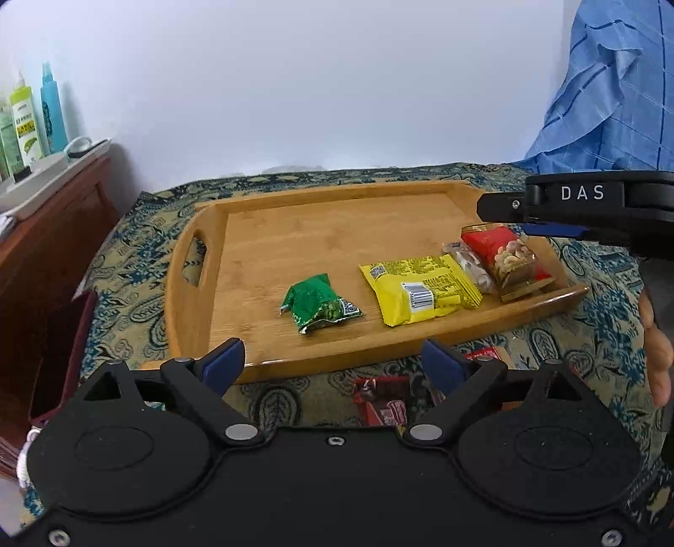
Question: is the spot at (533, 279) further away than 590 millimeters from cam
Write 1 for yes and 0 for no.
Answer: 0

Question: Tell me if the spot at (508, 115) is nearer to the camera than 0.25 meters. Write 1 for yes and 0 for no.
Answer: 0

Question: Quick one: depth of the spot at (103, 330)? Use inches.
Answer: The depth is 9.6 inches.

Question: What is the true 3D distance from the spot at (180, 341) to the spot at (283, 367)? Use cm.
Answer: I'd say 7.6 centimeters.

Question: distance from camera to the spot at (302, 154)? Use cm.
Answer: It's about 58.0 centimeters away.

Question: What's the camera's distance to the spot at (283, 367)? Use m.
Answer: I'd estimate 0.192 meters.

